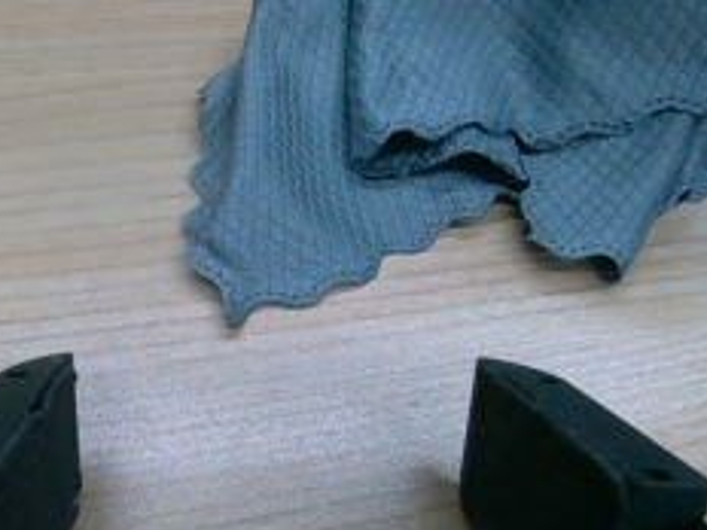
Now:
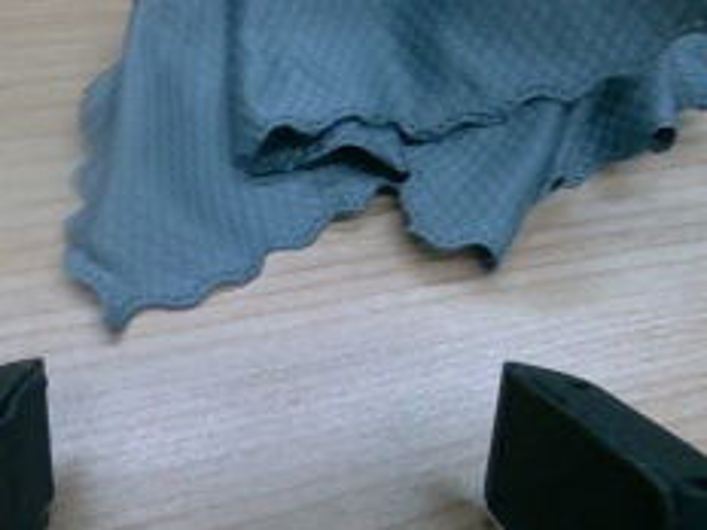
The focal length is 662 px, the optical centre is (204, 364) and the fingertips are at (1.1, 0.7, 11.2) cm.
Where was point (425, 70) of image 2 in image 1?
[546, 79]
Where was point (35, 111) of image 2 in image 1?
[150, 108]
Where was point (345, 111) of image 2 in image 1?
[466, 117]
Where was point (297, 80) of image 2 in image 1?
[414, 86]
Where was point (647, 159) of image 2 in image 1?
out of view
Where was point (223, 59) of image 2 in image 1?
[341, 63]
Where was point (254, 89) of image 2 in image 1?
[373, 93]
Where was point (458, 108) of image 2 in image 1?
[580, 118]
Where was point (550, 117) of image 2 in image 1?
[679, 129]
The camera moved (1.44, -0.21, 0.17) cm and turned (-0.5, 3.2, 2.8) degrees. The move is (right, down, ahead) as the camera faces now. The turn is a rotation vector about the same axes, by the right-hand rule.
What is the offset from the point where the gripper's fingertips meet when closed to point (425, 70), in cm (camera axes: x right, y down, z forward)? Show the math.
Match in image 1: (546, 79)
Lens distortion: small
Corrected for the turn = (546, 79) rotated by (0.5, -3.2, -2.8) degrees = (488, 65)
Disparity in x = 488 − 425 = 63 px
Pixels from centre = 488 − 204 = 284 px
Depth = (focal length × move right − pixels from centre × move ahead) / disparity = (662 × 1.44 − 284 × 0.17) / 63 = (953.28 − 48.28) / 63 = 905 / 63 = 14.4 cm
Right of the camera = (x − centre x) × depth / focal length = (425 − 204) × 14.4 / 662 = 4.8 cm
Down from the camera = (y − centre y) × depth / focal length = (70 − 364) × 14.4 / 662 = -6.4 cm
Offset = (right, down, depth) − fingertips = (4.8, -6.4, 14.4) − (1.1, 0.7, 11.2) = (3.7, -7.1, 3.2) cm
Is that point where the fingertips would close? no
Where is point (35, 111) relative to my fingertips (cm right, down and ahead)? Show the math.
Match in image 1: (150, 108)
Lens distortion: small
Corrected for the turn = (150, 108) rotated by (0.5, -3.2, -2.8) degrees = (100, 103)
Disparity in x = 100 − 35 = 65 px
Pixels from centre = 100 − 204 = -104 px
Depth = (focal length × move right − pixels from centre × move ahead) / disparity = (662 × 1.44 − (-104) × 0.17) / 65 = (953.28 − (-17.68)) / 65 = 970.96 / 65 = 14.9 cm
Right of the camera = (x − centre x) × depth / focal length = (35 − 204) × 14.9 / 662 = -3.8 cm
Down from the camera = (y − centre y) × depth / focal length = (111 − 364) × 14.9 / 662 = -5.7 cm
Offset = (right, down, depth) − fingertips = (-3.8, -5.7, 14.9) − (1.1, 0.7, 11.2) = (-4.9, -6.4, 3.7) cm
Is that point where the fingertips would close? no
